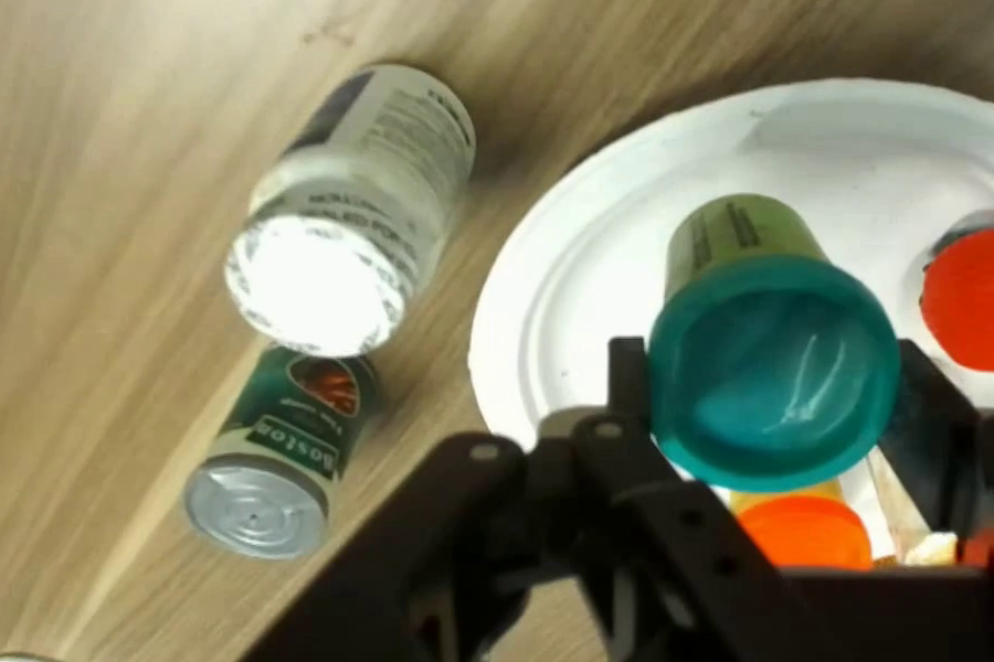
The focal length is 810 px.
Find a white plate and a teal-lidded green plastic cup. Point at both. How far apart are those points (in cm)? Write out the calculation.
White plate: pixel (890, 157), depth ≈ 24.7 cm
Teal-lidded green plastic cup: pixel (772, 344), depth ≈ 15.4 cm
Offset across the image ≈ 7.3 cm
Depth offset = 24.7 − 15.4 = 9.3 cm
Straight-line distance = √(offset across the image² + depth offset²) = √(7.3² + 9.3²) = 11.8 cm
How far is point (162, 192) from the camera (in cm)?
26.4
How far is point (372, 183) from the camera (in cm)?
18.5
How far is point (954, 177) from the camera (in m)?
0.250
